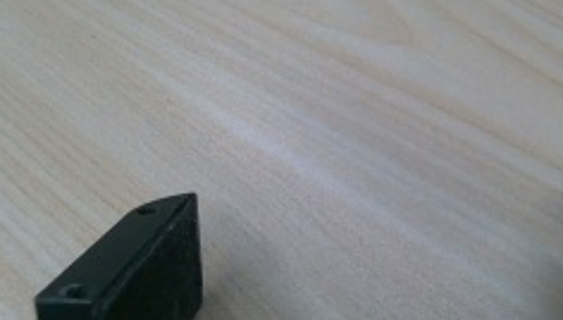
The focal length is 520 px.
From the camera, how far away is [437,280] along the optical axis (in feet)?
0.337

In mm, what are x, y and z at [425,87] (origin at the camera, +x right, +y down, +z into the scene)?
(37, -18, 129)

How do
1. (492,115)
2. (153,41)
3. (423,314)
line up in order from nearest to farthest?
(423,314)
(492,115)
(153,41)

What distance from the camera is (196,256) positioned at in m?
0.092

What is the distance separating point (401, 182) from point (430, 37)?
4.6 cm

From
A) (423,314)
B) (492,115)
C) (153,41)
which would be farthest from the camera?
(153,41)

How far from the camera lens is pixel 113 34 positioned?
149 mm

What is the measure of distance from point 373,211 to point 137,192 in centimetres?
5.3

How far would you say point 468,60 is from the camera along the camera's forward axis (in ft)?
0.434

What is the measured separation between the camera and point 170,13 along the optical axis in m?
0.151

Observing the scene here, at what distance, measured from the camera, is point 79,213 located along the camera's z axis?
120 millimetres

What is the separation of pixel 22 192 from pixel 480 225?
0.103m

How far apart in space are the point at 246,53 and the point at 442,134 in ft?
0.182

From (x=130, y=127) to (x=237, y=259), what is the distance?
0.146ft

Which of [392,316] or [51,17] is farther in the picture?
[51,17]

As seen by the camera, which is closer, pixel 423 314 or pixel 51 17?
pixel 423 314

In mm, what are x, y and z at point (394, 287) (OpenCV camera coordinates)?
(23, 26, 103)

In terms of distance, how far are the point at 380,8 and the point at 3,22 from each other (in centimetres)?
10.5

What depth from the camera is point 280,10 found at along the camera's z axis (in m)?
0.148

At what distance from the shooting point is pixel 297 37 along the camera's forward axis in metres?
0.142

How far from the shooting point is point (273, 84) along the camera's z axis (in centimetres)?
13.4

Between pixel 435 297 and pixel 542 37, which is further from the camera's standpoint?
pixel 542 37

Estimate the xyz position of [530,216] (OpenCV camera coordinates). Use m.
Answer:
(0.055, 0.012, 0.108)
